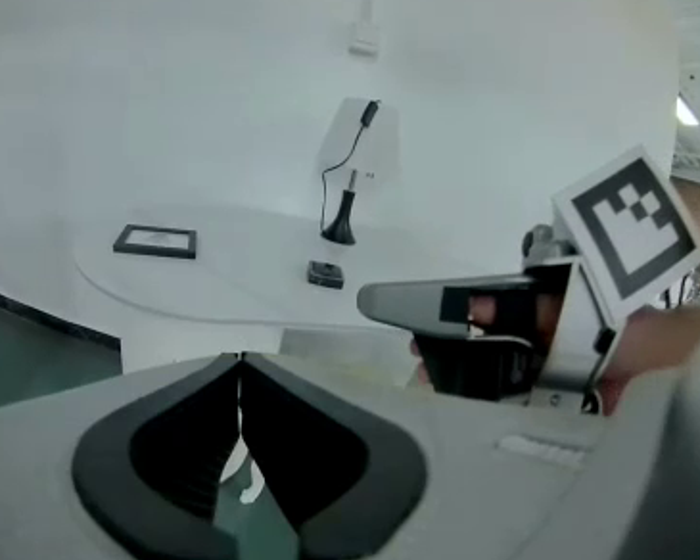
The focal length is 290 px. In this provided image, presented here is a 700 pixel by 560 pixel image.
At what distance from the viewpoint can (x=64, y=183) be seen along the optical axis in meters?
0.651

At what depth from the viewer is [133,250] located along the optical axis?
0.416 meters

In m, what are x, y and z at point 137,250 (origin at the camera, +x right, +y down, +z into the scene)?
(-0.371, -0.039, 0.420)

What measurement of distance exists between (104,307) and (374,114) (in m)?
1.211

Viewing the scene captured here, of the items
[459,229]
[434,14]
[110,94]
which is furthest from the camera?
[459,229]

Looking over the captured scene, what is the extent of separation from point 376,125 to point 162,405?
27.46 inches

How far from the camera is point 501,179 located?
104.5cm

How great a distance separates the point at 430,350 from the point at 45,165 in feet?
4.133

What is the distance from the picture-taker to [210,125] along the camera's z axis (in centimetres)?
72.0

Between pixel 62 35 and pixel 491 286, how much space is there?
1294 mm

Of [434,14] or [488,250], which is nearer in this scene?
[434,14]

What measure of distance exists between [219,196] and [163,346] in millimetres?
557

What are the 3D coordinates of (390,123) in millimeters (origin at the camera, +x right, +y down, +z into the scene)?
(116, -368, 659)

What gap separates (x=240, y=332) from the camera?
19.54 inches

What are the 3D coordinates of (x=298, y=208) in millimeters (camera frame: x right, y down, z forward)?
(-160, -230, 910)

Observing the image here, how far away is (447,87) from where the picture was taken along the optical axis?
0.853 m

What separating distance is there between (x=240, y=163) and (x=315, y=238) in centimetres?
34.4

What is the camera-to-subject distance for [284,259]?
601 mm

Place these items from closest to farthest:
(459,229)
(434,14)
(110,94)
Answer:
1. (110,94)
2. (434,14)
3. (459,229)

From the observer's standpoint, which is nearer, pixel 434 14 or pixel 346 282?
pixel 346 282

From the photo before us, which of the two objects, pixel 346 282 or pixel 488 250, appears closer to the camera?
pixel 346 282

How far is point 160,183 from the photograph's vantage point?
0.756m

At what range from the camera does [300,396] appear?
0.277ft
